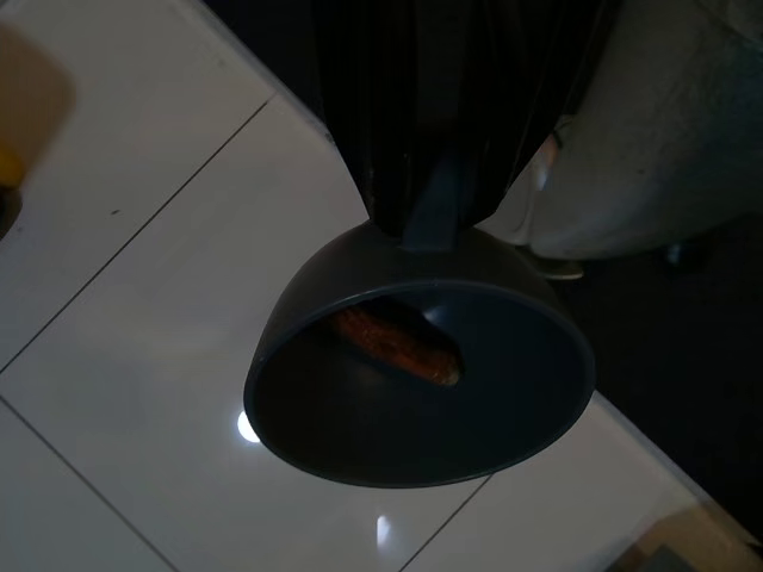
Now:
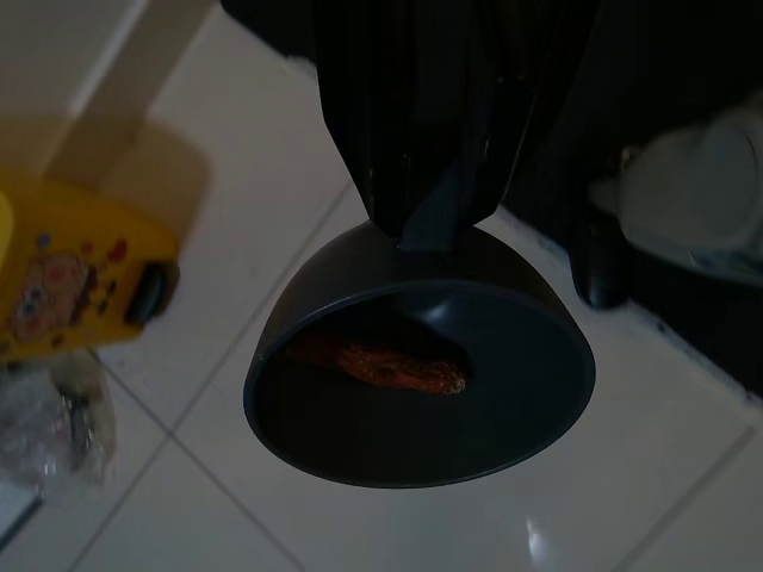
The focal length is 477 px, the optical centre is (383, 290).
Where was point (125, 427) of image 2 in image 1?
out of view
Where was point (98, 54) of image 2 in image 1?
out of view
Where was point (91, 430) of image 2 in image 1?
out of view
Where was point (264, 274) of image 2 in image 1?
[124, 216]
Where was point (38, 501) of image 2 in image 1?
out of view
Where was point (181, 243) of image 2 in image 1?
[29, 169]
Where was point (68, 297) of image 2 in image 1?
out of view
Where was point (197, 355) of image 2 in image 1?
[35, 294]
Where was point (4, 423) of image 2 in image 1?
out of view
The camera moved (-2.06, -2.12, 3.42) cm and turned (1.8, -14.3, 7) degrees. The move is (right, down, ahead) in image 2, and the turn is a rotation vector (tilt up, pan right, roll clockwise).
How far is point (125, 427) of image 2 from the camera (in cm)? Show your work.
Same point in image 1: out of view, so can't triangulate
Estimated depth ~ 73.2 cm
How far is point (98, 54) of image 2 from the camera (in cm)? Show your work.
Same point in image 1: out of view, so can't triangulate
Estimated depth ~ 60.9 cm
